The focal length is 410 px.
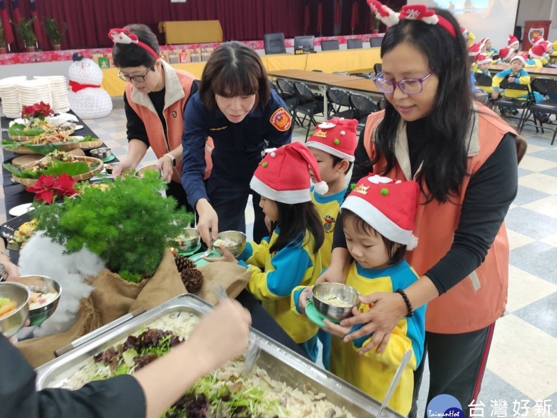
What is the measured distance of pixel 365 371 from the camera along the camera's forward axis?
1096 millimetres

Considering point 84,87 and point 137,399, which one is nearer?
point 137,399

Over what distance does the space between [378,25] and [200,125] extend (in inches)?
532

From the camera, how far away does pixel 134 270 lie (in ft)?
3.70

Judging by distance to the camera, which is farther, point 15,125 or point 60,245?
point 15,125

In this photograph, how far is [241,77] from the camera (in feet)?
5.10

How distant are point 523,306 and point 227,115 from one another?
1.92m

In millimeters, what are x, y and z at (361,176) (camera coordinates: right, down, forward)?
(258, -101, 1282)

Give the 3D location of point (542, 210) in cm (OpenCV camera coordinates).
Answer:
(222, 2, 348)

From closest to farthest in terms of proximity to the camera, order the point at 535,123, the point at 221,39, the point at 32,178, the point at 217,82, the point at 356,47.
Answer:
the point at 217,82, the point at 32,178, the point at 535,123, the point at 356,47, the point at 221,39

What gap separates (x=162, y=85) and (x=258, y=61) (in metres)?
0.67

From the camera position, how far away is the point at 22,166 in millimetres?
2295

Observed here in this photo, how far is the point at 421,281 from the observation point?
0.99 m

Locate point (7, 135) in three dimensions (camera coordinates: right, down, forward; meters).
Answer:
(-2.30, -0.62, 3.48)

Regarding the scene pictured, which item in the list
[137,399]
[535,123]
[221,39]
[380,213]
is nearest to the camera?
[137,399]

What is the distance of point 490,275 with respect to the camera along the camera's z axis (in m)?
1.11

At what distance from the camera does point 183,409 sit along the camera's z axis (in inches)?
33.1

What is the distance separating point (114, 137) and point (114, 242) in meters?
5.40

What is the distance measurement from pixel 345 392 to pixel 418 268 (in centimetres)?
46

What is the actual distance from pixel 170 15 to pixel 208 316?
12816mm

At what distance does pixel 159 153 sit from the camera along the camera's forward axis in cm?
236

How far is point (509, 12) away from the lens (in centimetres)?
1061

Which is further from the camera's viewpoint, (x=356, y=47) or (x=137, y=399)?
(x=356, y=47)
